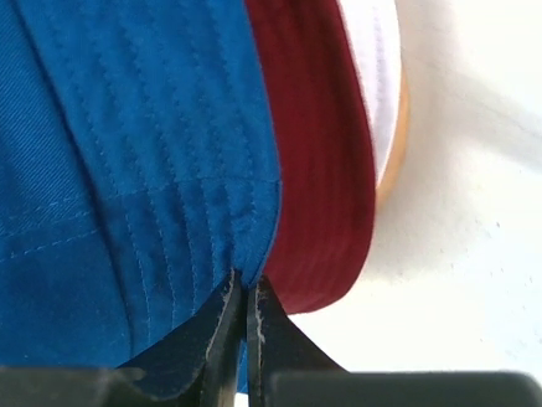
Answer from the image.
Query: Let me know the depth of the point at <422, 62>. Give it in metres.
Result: The camera is 0.221m from the point at <422, 62>.
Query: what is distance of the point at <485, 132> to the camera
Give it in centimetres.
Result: Maybe 20.3cm.
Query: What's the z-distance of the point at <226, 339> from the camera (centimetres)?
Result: Close to 9.4cm.
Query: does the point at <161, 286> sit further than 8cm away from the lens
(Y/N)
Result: Y.
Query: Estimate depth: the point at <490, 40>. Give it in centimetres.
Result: Roughly 19.5cm.
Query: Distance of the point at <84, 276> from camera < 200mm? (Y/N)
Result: Y.
